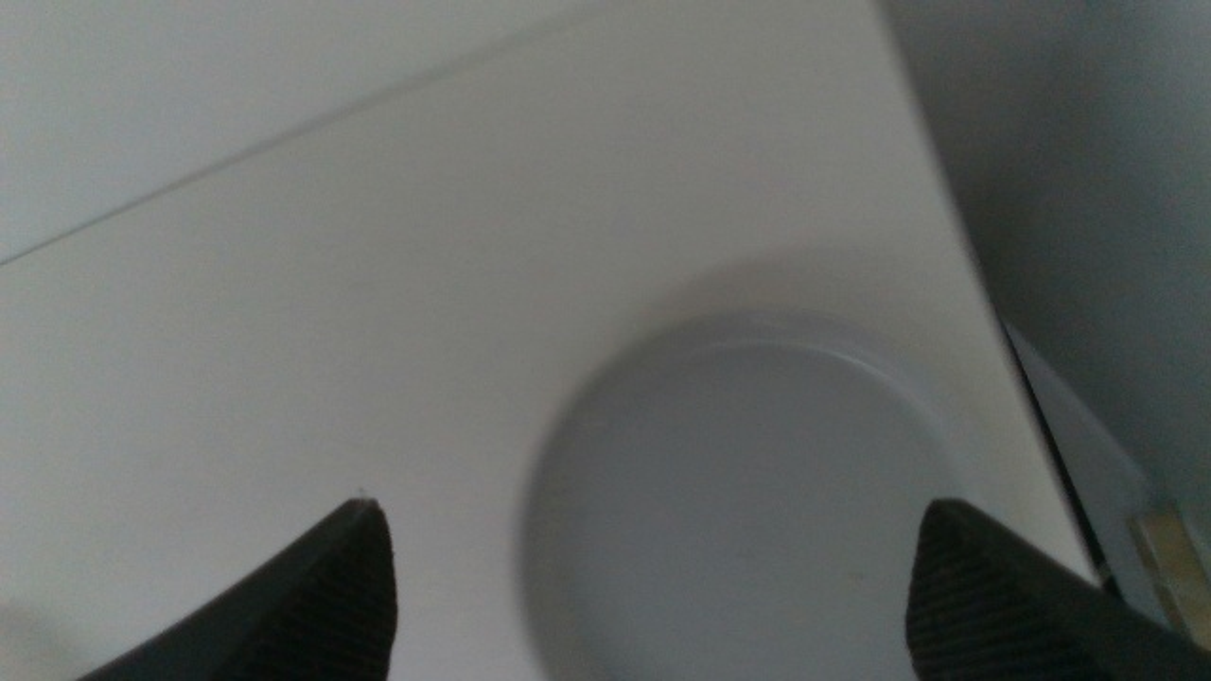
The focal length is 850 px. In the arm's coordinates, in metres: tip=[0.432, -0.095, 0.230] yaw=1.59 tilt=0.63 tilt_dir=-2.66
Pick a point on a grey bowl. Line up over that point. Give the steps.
Grey bowl: pixel (746, 504)
Spot straight below the gripper: (807, 531)
Error right in the picture ≈ -0.023 m
Error up in the picture ≈ 0.010 m
Picture right, in the arm's axes = (cos(yaw), sin(yaw)) = (cos(1.59), sin(1.59)) = (-0.019, 1.000)
Picture up, in the arm's axes = (-sin(yaw), cos(yaw)) = (-1.000, -0.019)
Move = error right × picture right + error up × picture up = -0.023 × (-0.019, 1.000) + 0.010 × (-1.000, -0.019) = (-0.010, -0.023) m
Goal = tip + move = (0.432, -0.095) + (-0.010, -0.023) = (0.422, -0.118) m
Length of the move = √((-0.010)² + (-0.023)²) = 0.025 m
Lined up already (within 0.02 m)? 0.025 ≥ 0.02, so no
